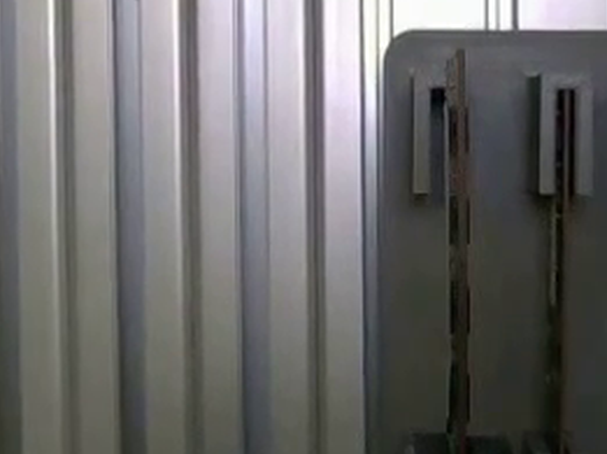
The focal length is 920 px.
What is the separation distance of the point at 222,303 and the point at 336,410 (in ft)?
0.161

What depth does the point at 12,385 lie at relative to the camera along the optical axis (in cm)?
30.4

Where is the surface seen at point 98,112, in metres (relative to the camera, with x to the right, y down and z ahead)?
(-0.063, -0.036, 0.293)

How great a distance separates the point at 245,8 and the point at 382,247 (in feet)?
0.282

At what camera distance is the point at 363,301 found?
0.291 meters

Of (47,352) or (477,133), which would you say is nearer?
(477,133)

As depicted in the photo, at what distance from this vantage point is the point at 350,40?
28.4cm

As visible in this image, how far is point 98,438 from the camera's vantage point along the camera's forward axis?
0.990 feet

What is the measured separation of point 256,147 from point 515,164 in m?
0.080

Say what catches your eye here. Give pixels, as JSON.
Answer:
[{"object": "ram", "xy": [456, 287]}]

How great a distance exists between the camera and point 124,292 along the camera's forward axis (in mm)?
298

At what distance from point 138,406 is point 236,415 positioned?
3.1 centimetres

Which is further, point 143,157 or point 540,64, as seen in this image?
point 143,157

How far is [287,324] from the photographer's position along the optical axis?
0.960ft

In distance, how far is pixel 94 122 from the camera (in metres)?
0.294

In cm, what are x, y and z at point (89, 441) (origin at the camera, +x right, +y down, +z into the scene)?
(-6.7, 6.7, 30.2)

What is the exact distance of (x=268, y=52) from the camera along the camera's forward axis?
0.287 m
